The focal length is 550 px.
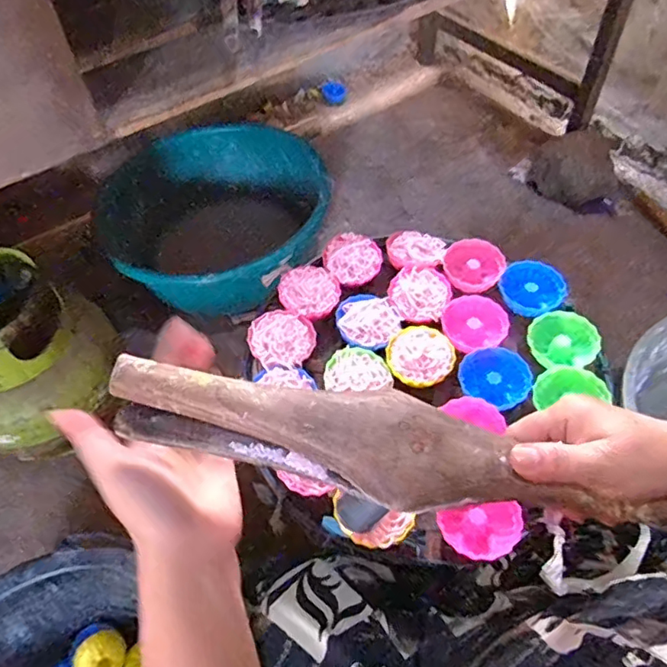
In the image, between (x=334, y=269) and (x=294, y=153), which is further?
(x=294, y=153)

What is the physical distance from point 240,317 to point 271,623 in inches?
21.46

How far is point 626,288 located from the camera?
1044mm

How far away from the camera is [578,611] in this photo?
1.297 ft

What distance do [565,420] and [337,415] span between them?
0.142 meters

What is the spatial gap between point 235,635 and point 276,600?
341 mm

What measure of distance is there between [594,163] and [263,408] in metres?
1.094

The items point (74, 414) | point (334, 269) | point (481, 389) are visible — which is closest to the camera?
point (74, 414)

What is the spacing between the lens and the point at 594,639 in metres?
0.319

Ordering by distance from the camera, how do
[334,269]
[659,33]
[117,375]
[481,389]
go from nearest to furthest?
[117,375] < [481,389] < [334,269] < [659,33]

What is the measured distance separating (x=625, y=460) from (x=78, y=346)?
0.757 meters

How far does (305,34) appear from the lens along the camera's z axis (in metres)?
0.790

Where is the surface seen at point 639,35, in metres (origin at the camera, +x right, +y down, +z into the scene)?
(0.603, -0.587, 1.089)

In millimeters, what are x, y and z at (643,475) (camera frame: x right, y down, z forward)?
(175, 80, 312)

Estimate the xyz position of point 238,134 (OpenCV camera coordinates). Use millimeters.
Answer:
(-199, -416, 1157)

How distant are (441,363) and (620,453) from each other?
8.10 inches

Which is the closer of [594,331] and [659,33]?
[594,331]

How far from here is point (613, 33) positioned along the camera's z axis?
3.685 ft

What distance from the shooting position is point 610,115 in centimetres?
121.9

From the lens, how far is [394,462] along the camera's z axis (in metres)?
0.297

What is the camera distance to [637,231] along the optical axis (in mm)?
1081

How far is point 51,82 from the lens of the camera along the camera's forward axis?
1.920 ft
